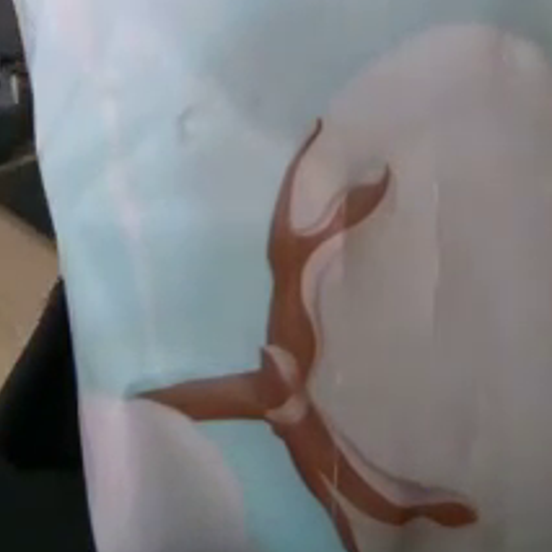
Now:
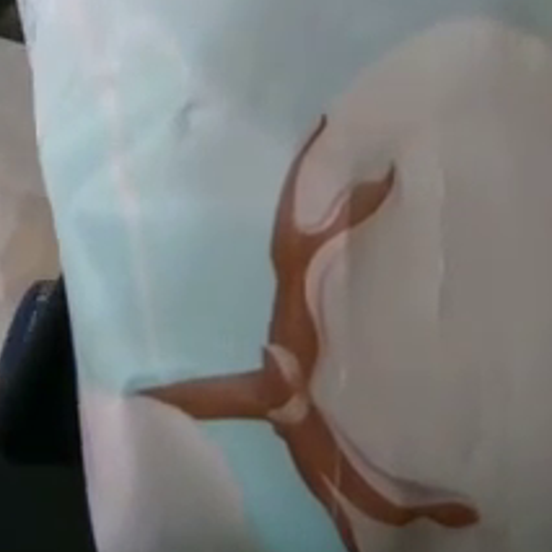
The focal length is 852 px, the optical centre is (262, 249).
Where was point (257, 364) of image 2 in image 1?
moved
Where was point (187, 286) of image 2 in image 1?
moved
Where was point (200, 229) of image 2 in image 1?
moved
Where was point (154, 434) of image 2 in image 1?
moved
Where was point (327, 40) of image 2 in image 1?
moved
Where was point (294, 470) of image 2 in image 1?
moved
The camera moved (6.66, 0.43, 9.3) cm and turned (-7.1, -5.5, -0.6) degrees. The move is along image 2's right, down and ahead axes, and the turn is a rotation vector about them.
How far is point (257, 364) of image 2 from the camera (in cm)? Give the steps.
Match in image 1: it moved, so can't triangulate
Depth ≈ 6.8 cm
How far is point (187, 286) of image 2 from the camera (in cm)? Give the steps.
Match in image 1: it moved, so can't triangulate
Depth ≈ 7.0 cm
